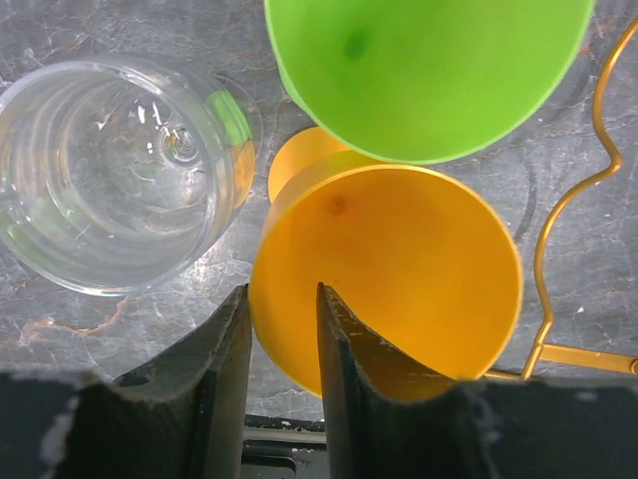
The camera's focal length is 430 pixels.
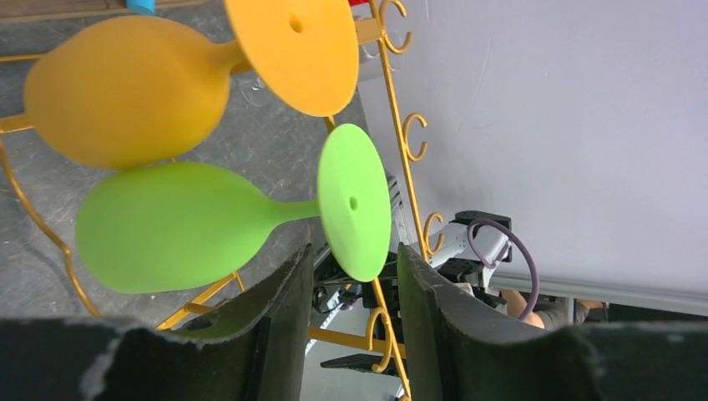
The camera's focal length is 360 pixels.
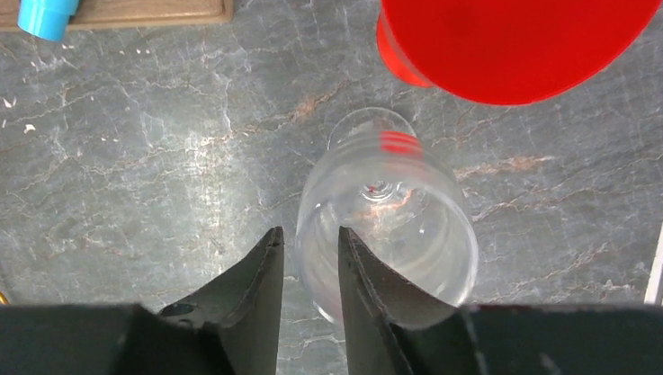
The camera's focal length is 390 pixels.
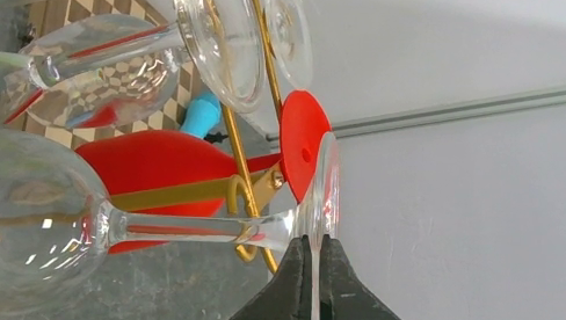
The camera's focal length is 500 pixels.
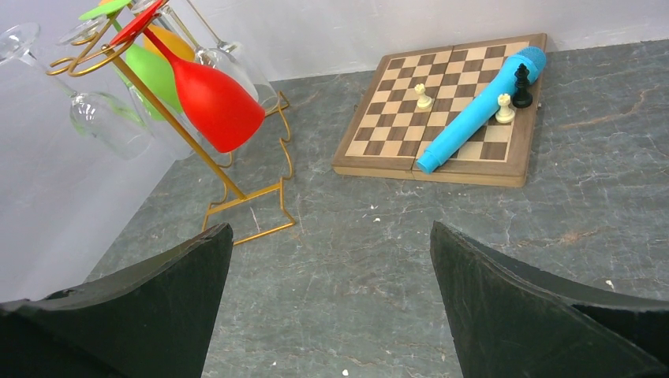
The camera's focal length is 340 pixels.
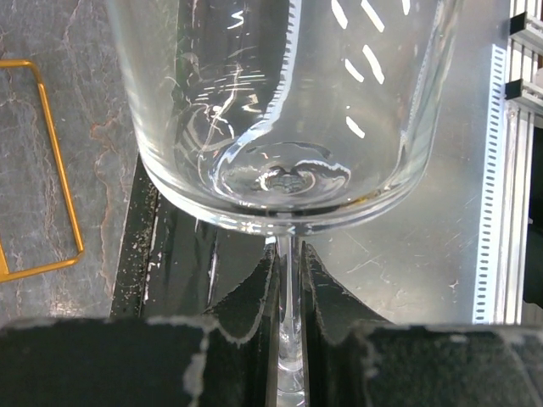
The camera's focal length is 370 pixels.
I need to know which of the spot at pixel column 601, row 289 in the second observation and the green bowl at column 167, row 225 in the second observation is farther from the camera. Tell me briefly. The more distant is the spot at pixel column 601, row 289 in the second observation.
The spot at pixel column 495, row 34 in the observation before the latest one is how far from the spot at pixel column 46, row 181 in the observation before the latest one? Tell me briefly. Best guess: 92cm.
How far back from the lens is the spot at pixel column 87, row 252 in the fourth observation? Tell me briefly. The camera is 18cm from the spot at pixel column 87, row 252 in the fourth observation.
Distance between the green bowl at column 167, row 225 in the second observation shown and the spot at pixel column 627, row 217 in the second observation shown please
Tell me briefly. Around 83cm, point to point.
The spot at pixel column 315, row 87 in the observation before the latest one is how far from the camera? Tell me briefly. Roughly 78cm.
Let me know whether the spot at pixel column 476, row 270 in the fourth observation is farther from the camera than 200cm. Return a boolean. false
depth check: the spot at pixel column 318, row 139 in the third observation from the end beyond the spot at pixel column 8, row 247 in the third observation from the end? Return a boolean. true
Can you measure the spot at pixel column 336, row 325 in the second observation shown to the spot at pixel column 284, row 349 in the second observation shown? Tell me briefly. Best guess: 69cm.
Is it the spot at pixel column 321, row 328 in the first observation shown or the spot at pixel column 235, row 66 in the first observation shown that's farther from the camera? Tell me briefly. The spot at pixel column 235, row 66 in the first observation shown, by depth.
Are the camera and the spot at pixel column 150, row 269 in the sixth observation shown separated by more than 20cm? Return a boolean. true
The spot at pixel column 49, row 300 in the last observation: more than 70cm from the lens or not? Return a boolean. false
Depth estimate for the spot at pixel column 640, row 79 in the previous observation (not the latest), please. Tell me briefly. Somewhere near 45cm.
